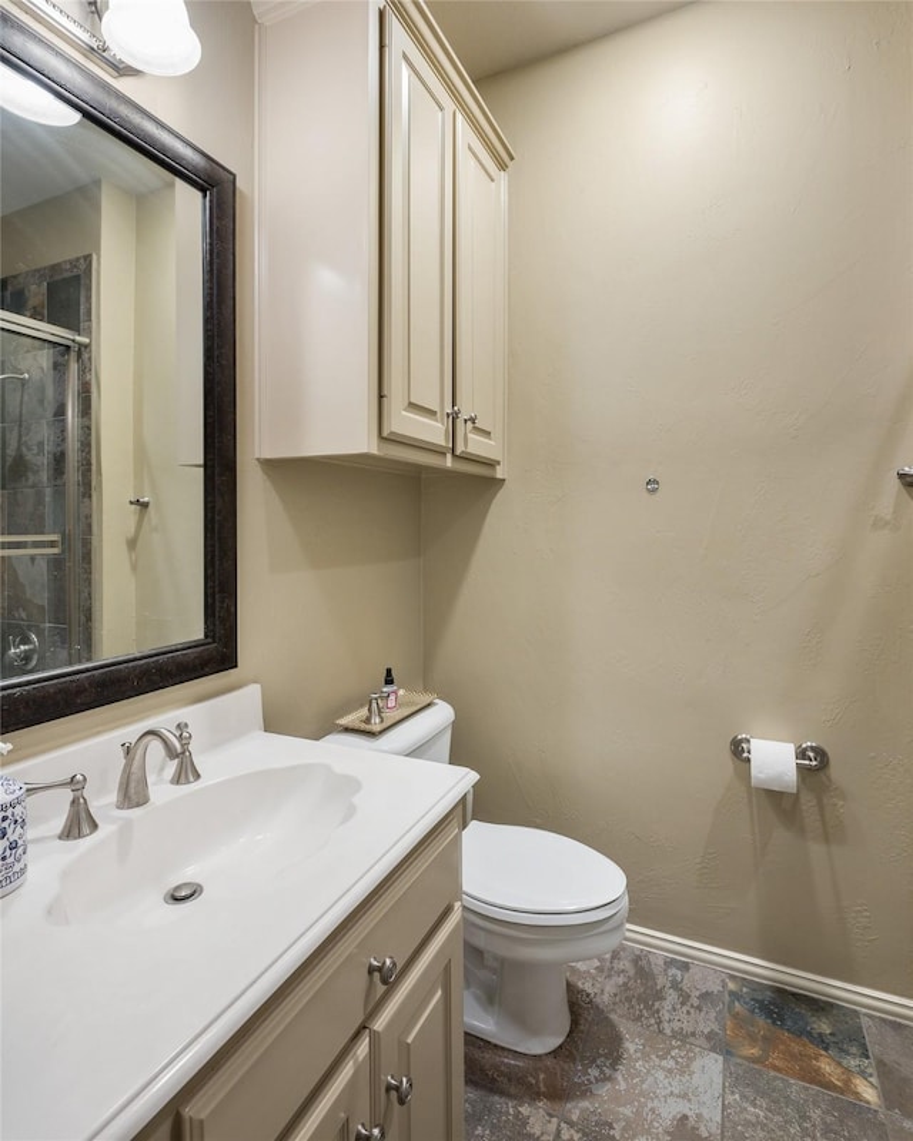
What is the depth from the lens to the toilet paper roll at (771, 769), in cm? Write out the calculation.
Edges: (773, 741), (774, 791)
Physical size across the view ≈ 13.1 cm
Apparent size = √((774 - 773)² + (791 - 741)²) = 50 px
Focal length ≈ 590 px
Distance = focal length · physical size / apparent size = 590 · 13.1 / 50 = 154.6 cm
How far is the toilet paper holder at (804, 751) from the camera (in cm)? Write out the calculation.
Edges: (729, 747), (829, 759)
Physical size across the view ≈ 26.4 cm
Apparent size = √((829 - 729)² + (759 - 747)²) = 101 px
Distance = focal length · physical size / apparent size = 590 · 26.4 / 101 = 154.2 cm
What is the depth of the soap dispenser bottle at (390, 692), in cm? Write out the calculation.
Edges: (389, 666), (389, 711)
Physical size across the view ≈ 12.2 cm
Apparent size = 711 - 666 = 45 px
Distance = focal length · physical size / apparent size = 590 · 12.2 / 45 = 160.0 cm
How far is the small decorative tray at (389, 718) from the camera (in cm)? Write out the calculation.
Edges: (343, 732), (431, 693)
Physical size across the view ≈ 25.4 cm
Apparent size = √((431 - 343)² + (732 - 693)²) = 96 px
Distance = focal length · physical size / apparent size = 590 · 25.4 / 96 = 156.1 cm
